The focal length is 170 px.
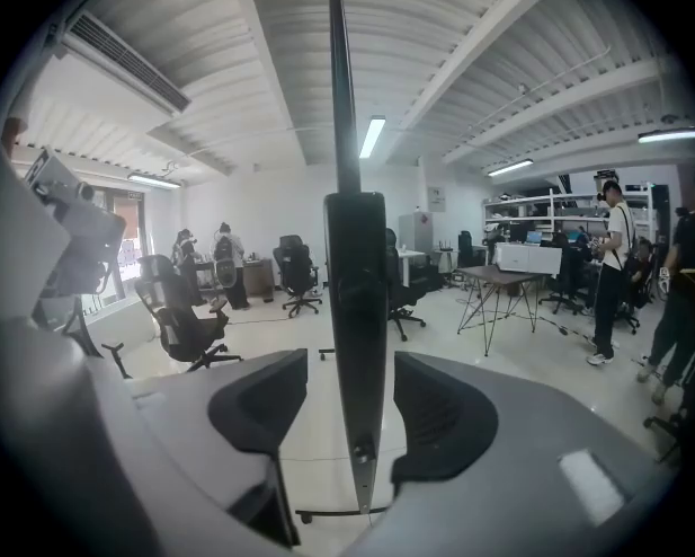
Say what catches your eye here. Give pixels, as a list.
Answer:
- folding table (507, 284)

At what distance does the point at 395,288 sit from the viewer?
1675mm

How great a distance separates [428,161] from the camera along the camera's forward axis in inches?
121.88

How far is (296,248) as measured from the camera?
89.14 inches

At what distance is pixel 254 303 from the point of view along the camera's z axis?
2.946 m

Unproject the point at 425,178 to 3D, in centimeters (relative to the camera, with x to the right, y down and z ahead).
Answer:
(172.7, -217.9, 317.4)

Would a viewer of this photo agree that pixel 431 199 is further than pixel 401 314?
Yes

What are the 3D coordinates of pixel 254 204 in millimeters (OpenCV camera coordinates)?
(-2014, -1549, 3160)

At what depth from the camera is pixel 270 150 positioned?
8.287 ft

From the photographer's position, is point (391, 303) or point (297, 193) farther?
point (297, 193)

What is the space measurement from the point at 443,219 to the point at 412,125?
2226 millimetres

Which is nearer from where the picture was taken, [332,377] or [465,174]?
[332,377]

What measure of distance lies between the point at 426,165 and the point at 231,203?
4435 mm

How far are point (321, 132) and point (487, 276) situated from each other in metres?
3.029

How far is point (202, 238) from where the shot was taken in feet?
10.270

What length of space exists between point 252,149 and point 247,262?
7.111 ft

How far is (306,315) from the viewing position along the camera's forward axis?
2532 millimetres

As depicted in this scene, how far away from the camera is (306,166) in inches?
122.83
